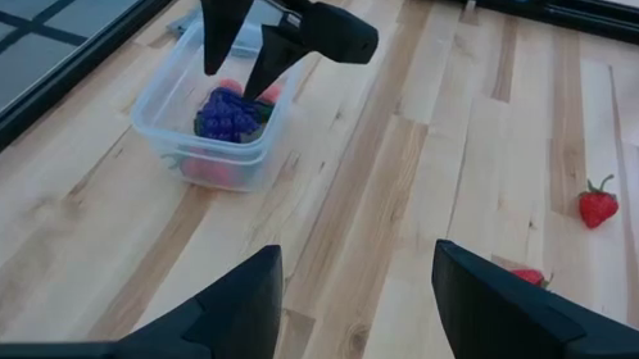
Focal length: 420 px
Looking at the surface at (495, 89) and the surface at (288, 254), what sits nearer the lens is the surface at (288, 254).
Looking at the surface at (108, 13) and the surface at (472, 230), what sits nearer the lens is the surface at (472, 230).
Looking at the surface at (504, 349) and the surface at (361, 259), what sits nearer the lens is the surface at (504, 349).
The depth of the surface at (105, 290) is 33.9 cm.
